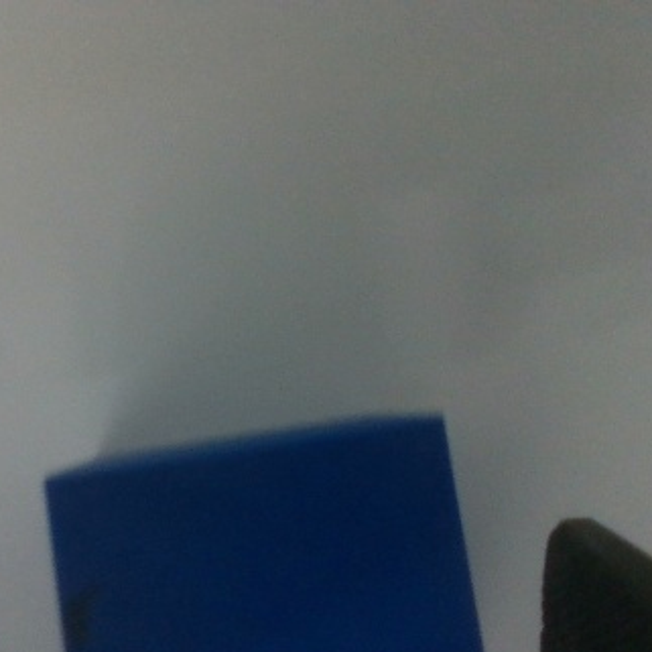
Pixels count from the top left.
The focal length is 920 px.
Tell me the end-effector-frame translation to the blue cube located at (273, 573).
=> 0.001 m left, 0.000 m up, 0.003 m forward
